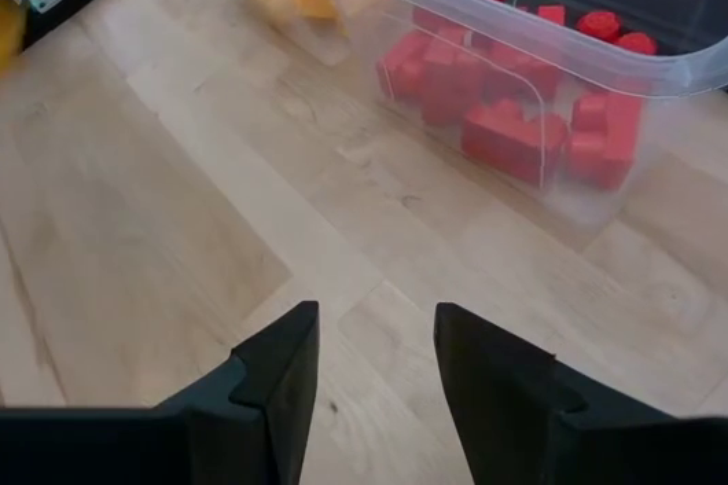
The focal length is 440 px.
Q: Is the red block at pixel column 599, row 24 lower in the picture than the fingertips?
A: no
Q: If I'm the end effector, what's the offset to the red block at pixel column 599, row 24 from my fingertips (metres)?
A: 0.174 m to the right / 0.090 m up / 0.250 m forward
